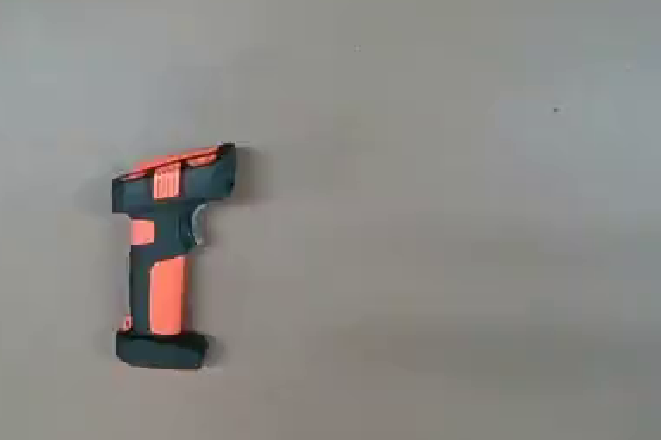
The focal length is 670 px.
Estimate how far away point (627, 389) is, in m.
0.583
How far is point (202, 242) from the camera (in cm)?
55.3
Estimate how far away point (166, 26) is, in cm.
55.5
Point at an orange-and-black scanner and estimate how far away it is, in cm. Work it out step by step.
Pixel: (164, 192)
Endpoints: (174, 156), (174, 368)
Apparent span = 368 - 156 = 212 px
Actual span: about 17.7 cm
Distance = focal length * actual span / apparent span = 670 * 17.7 / 212 = 55.9 cm
